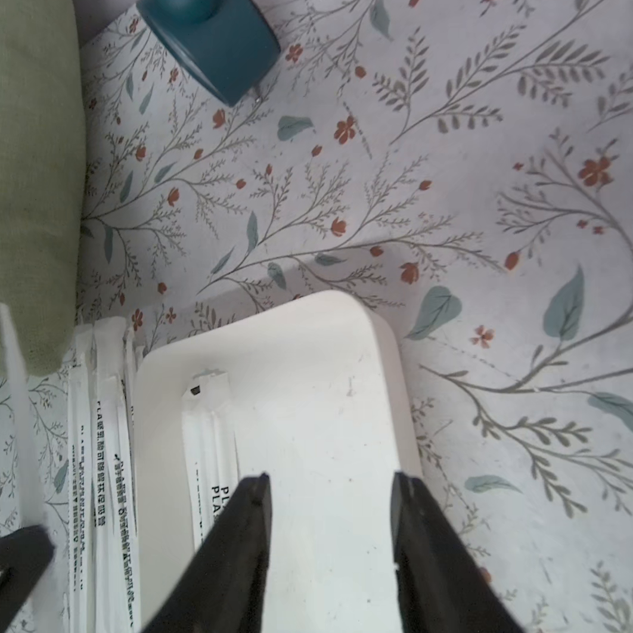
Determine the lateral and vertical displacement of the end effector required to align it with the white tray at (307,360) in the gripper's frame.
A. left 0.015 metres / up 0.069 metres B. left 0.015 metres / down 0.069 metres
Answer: B.
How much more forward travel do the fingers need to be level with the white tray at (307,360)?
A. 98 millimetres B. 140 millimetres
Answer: B.
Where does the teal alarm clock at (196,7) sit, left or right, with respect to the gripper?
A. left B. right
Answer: A.
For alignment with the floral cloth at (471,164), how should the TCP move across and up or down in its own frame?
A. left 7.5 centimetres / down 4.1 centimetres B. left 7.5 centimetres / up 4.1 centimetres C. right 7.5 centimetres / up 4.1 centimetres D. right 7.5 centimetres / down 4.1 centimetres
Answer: C.
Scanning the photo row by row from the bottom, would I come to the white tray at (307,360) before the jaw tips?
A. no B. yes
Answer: A.
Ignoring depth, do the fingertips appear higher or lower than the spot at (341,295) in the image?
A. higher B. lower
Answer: B.
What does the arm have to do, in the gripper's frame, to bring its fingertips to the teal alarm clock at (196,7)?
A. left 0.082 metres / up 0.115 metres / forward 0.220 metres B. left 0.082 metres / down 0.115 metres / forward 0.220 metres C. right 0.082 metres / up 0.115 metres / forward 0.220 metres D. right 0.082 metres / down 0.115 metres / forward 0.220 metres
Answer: A.
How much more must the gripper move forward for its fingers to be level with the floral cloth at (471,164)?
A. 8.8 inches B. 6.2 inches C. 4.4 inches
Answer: B.
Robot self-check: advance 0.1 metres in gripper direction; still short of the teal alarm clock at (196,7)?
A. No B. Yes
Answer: B.
